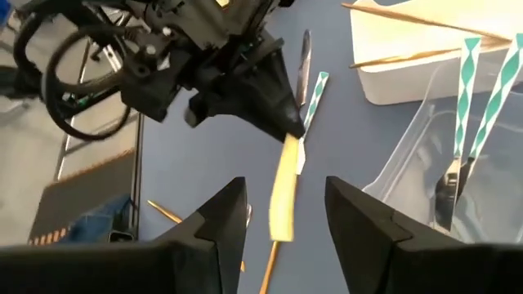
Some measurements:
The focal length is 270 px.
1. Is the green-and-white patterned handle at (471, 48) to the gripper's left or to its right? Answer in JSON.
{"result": "right"}
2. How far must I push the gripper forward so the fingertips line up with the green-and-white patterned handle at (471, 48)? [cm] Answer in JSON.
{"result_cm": 17.9}
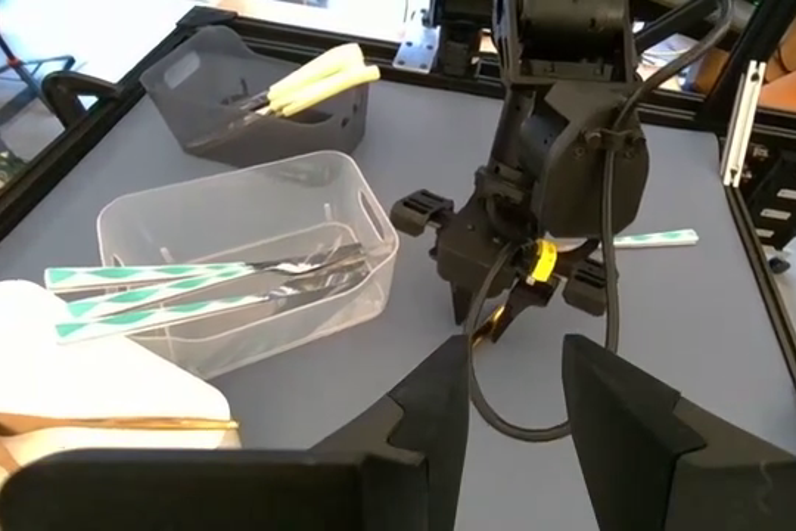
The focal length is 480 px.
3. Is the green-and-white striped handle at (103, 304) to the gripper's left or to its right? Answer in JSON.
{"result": "left"}
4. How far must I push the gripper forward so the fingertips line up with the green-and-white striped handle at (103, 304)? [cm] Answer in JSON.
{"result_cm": 16.8}
